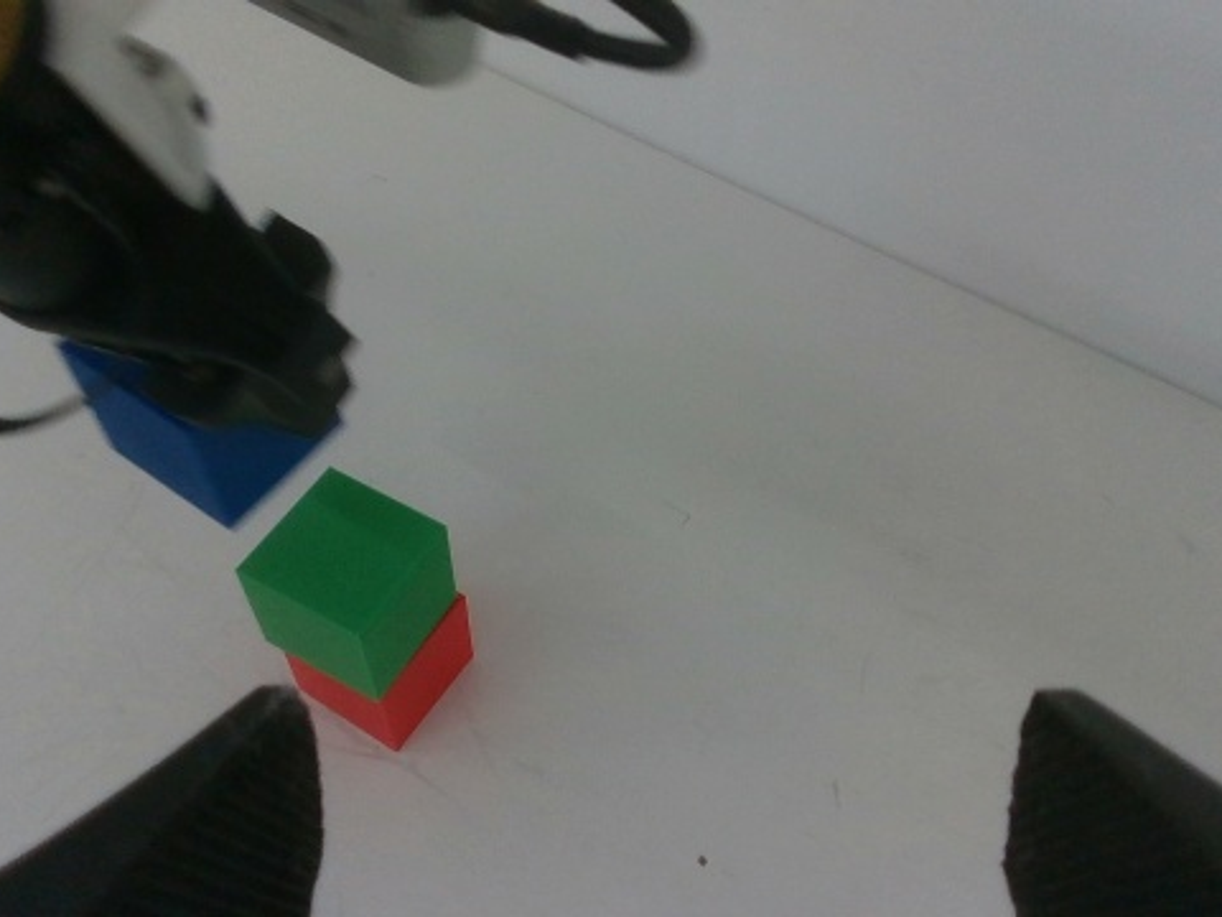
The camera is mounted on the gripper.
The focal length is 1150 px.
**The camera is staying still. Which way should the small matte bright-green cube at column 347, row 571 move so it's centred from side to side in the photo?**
right

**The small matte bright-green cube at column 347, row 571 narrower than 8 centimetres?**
yep

